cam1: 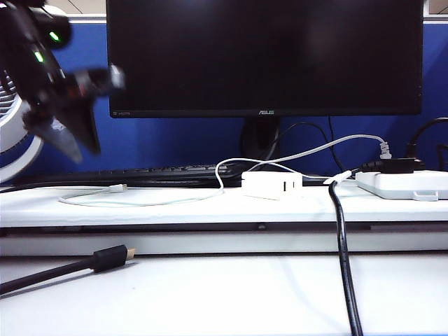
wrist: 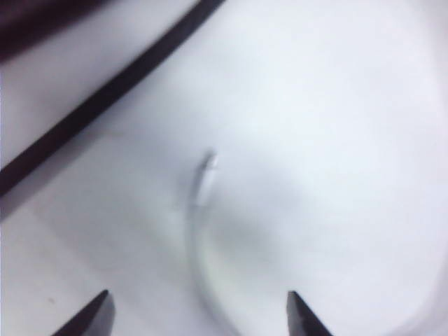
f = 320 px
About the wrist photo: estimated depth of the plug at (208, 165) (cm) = 16.0
